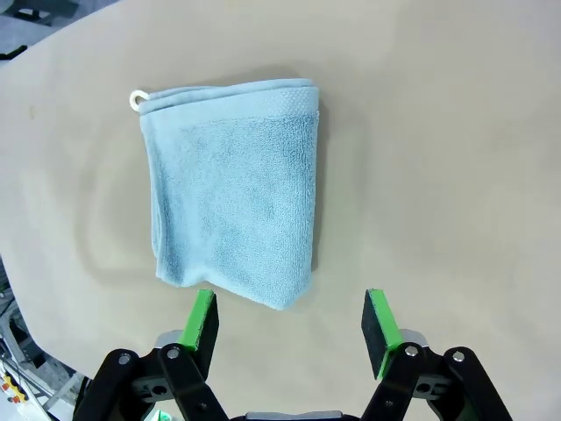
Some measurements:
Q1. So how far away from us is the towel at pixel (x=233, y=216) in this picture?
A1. About 28.1 centimeters from the camera.

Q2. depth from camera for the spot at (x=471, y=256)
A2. Maybe 24.1 centimeters.

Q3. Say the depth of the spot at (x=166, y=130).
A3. I'd say 27.3 centimeters.

